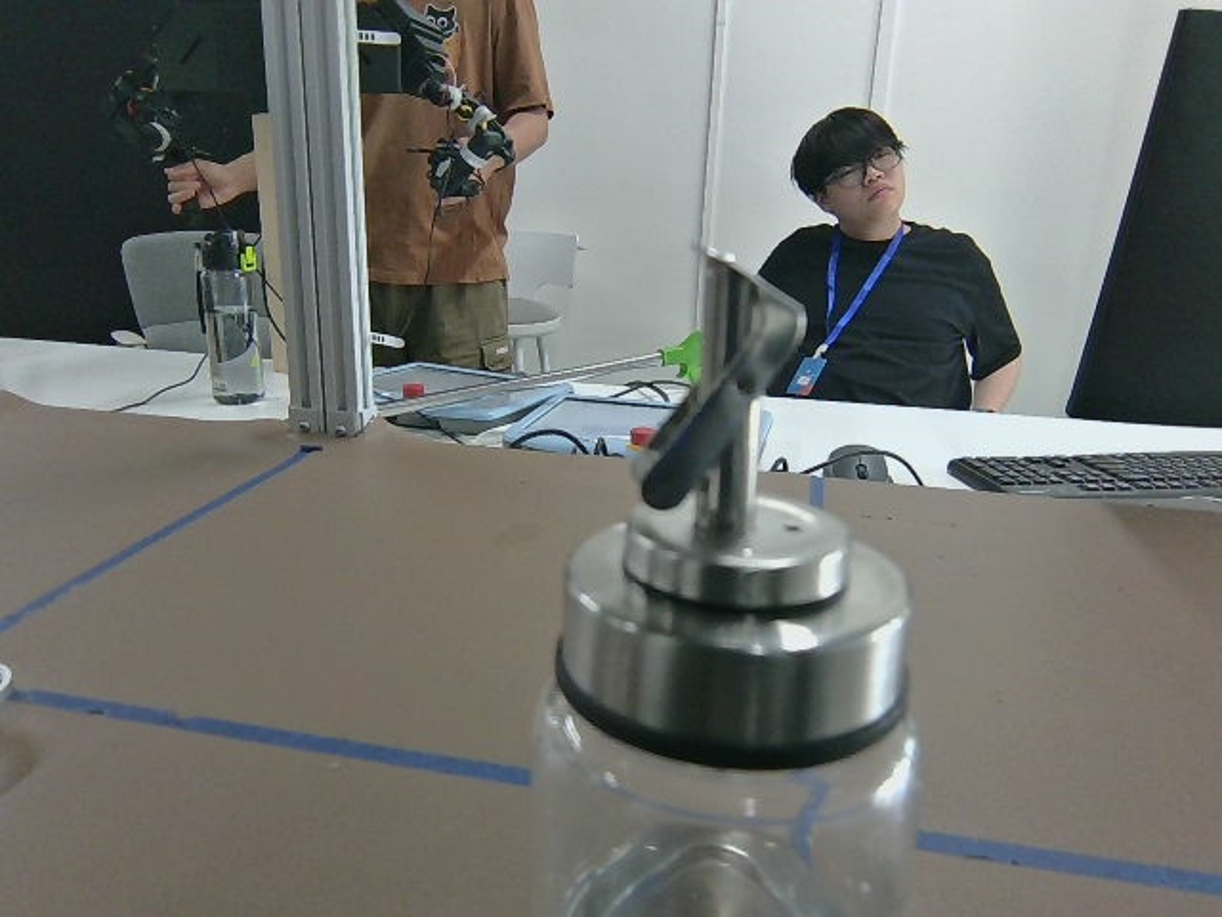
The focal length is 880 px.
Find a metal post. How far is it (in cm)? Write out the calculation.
Pixel: (317, 209)
Edges: (277, 219), (363, 215)
Apparent size = sqrt((363 - 277)^2 + (219 - 215)^2) = 86 px
Physical size: about 6.6 cm
Depth = focal length * physical size / apparent size = 880 * 6.6 / 86 = 67.5 cm
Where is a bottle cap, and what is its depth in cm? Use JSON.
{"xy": [737, 614], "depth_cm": 11.6}
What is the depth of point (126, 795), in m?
0.321
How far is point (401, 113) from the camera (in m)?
1.673
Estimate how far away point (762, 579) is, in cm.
11.5
